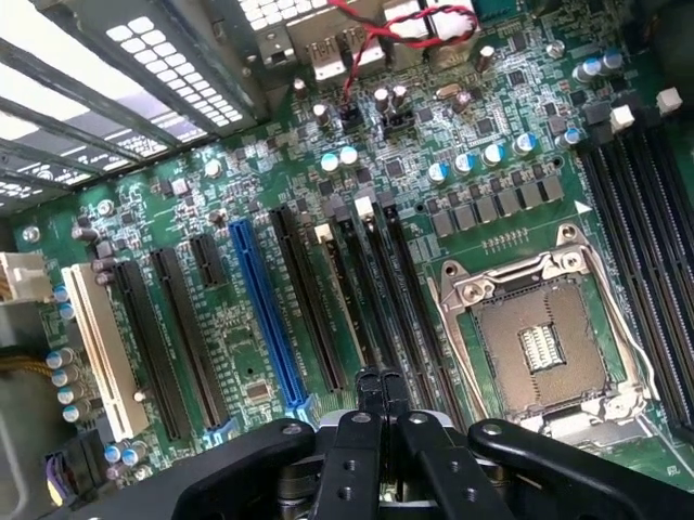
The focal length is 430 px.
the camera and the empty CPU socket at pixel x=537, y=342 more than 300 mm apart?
no
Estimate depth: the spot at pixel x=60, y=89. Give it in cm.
13 cm
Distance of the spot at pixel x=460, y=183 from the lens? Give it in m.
0.20 m
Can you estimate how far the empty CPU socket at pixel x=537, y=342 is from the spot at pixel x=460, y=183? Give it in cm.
8 cm
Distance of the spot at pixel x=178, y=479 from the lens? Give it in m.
0.08 m
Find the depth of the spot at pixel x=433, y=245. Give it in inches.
8 in
